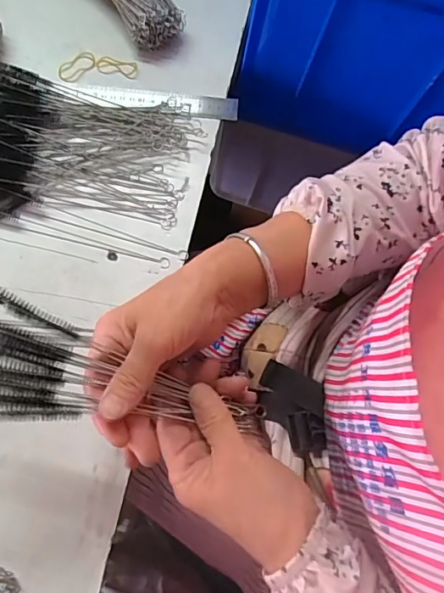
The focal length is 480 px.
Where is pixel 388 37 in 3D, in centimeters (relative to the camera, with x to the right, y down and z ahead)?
(14.6, -23.3, 42.1)

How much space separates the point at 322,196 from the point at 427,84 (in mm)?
217

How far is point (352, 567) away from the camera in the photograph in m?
0.301

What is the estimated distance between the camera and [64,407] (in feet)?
0.960

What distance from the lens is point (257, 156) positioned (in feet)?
2.231

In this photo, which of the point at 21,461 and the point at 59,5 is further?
the point at 59,5

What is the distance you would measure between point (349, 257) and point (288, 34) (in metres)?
0.249

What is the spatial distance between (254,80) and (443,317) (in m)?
0.360

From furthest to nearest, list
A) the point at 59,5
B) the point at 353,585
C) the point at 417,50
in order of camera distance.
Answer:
the point at 59,5 > the point at 417,50 > the point at 353,585

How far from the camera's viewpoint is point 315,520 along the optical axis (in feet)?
1.038

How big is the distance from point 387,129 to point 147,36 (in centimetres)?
27.6

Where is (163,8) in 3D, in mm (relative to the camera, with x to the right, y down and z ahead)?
(-63, -304, 465)

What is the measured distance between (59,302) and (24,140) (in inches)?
6.32

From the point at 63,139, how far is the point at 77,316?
174mm

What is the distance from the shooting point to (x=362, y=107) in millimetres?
507

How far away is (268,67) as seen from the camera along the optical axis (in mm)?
494

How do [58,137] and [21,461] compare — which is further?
[58,137]

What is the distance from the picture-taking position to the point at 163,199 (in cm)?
45.3

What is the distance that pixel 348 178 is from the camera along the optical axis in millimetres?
360

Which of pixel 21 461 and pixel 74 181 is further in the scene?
pixel 74 181

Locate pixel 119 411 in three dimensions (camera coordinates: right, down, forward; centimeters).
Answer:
(-6.4, 6.7, 29.7)

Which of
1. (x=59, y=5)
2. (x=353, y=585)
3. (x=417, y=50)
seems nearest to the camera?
(x=353, y=585)

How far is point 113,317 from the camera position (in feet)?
1.030
